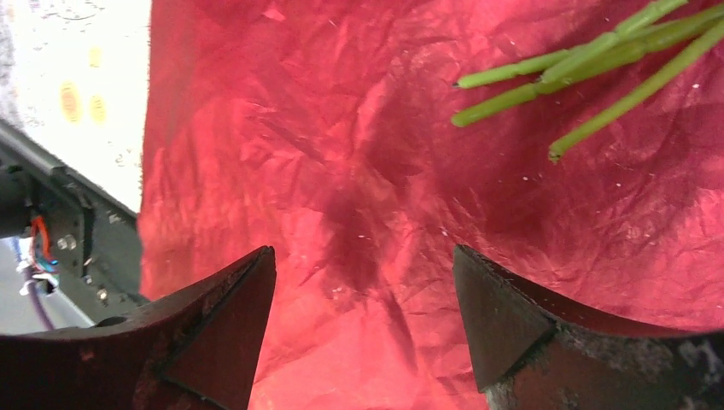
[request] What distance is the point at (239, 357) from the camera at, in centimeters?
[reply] 10.7 cm
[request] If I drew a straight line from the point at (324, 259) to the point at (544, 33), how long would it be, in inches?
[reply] 5.4 in
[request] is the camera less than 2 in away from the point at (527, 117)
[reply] no
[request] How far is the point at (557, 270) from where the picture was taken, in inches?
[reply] 5.7 in
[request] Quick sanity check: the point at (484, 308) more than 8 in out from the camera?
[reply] no
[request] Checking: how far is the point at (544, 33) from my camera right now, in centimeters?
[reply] 13.3 cm
